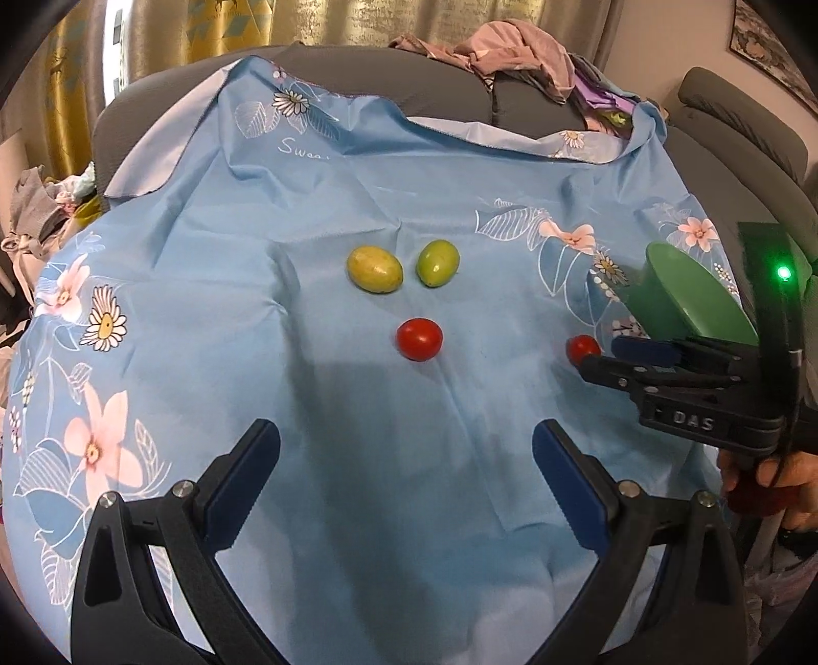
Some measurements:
How distant is the red tomato located at (418, 338) from the blue flowered cloth located at (407, 529)?
=> It's about 11.6 centimetres.
narrower than 6.8 centimetres, the red tomato located at (418, 338)? Yes or no?
=> yes
What's the camera depth reading for the red tomato located at (418, 338)?
=> 20.0 centimetres or so.
Tell me the distance from the viewpoint to the blue flowered cloth.
=> Around 14.1 centimetres.
